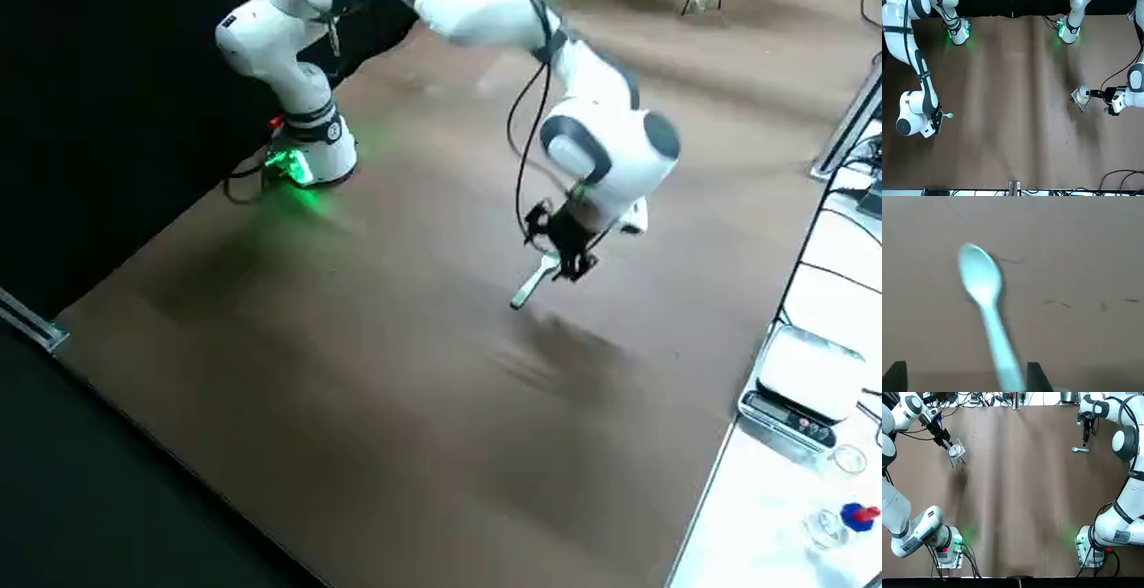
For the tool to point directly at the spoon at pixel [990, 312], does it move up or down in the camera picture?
Up
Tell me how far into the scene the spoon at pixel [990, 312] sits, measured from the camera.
216 millimeters
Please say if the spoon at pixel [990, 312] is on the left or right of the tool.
Right
